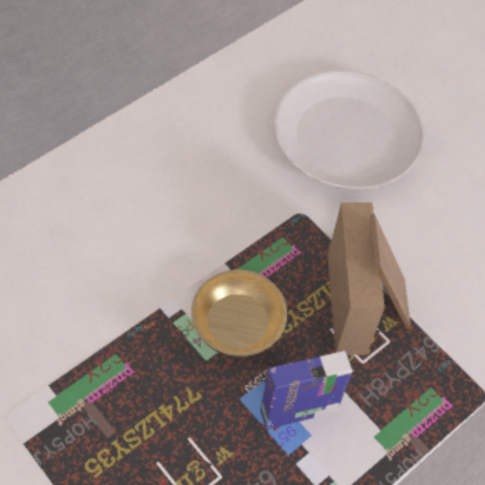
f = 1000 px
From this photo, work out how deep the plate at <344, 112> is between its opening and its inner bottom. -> 2 cm
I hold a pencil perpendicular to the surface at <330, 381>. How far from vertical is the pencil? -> 89°
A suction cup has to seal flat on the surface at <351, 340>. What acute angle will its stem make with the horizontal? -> 0°
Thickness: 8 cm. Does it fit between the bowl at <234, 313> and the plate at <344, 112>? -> yes
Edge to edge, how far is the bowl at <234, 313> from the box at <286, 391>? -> 5 cm
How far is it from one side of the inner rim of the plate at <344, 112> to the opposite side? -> 17 cm
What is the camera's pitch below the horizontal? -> 58°
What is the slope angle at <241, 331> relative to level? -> 0°
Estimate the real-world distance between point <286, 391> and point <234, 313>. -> 15 cm
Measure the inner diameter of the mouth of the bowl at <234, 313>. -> 9 cm
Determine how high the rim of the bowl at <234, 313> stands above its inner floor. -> 2 cm
